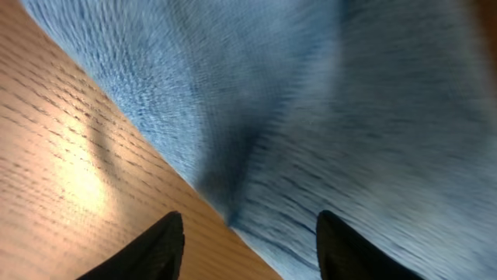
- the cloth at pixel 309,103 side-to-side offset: Right 0.028 m
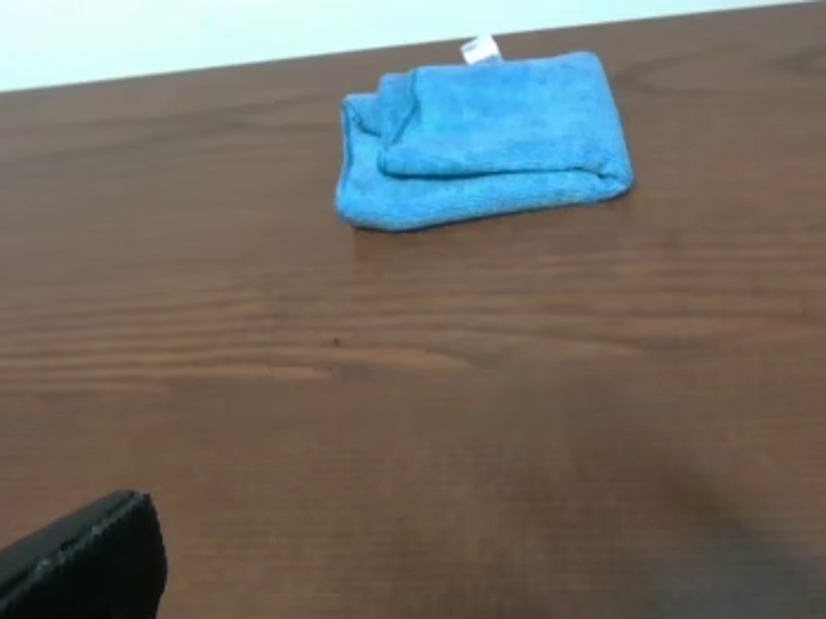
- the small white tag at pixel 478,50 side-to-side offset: Left 0.019 m
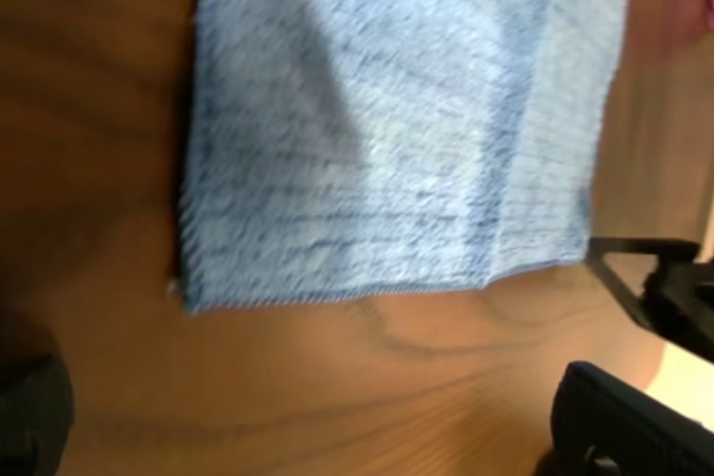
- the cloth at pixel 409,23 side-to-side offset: Right 0.031 m
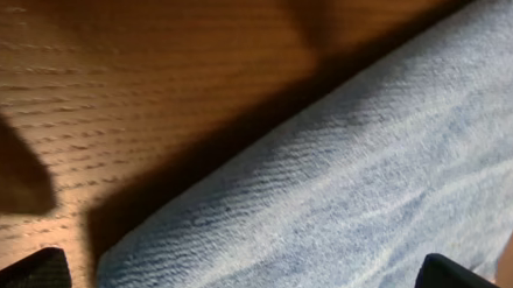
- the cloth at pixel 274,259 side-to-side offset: Right 0.015 m
